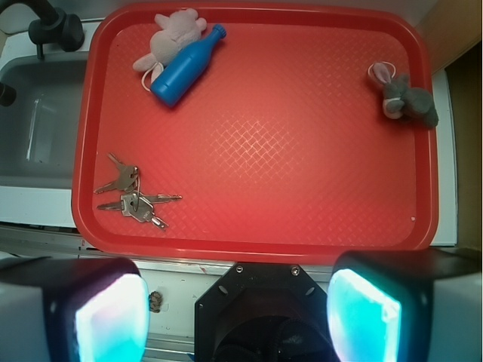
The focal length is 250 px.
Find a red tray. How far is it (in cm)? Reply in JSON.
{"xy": [290, 169], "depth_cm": 29.7}
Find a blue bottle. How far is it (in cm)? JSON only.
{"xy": [186, 67], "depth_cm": 28.9}
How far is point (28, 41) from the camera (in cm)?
35.1
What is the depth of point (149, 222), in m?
0.299
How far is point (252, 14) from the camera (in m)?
0.309
